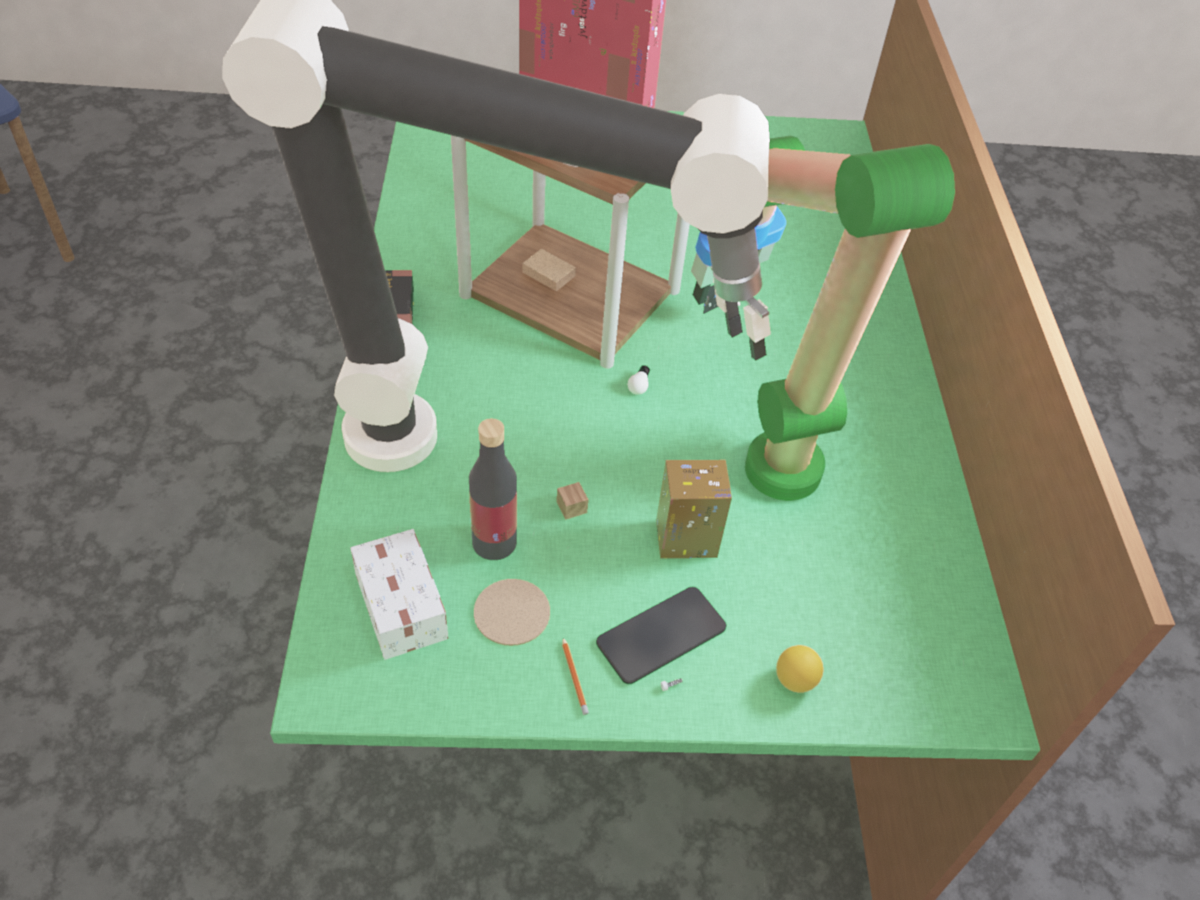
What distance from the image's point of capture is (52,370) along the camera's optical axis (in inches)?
104.67

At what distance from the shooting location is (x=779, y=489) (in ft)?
4.988

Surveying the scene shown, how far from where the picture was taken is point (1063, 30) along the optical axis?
3.234 metres

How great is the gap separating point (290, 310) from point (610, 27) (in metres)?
1.658

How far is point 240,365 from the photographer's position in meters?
2.705

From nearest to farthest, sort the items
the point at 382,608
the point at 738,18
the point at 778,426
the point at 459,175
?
the point at 382,608 → the point at 778,426 → the point at 459,175 → the point at 738,18

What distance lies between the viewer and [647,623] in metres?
1.389

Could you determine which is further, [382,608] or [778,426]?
[778,426]

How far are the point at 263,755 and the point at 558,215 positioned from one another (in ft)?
3.749

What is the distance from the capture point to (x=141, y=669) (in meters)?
2.160

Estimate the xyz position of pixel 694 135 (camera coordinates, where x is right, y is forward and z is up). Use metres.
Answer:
(0.097, 1.129, 0.324)

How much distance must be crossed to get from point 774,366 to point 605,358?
0.268 metres

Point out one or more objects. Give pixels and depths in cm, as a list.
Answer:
- coaster (511, 612): 139.3 cm
- bottle (493, 496): 134.3 cm

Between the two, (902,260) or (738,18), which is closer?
(902,260)

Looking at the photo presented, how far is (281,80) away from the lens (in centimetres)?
108.7

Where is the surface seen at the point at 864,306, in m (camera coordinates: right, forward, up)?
(0.302, 1.252, 0.164)

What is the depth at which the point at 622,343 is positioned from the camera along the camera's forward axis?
171.7 centimetres

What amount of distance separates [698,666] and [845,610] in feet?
0.711
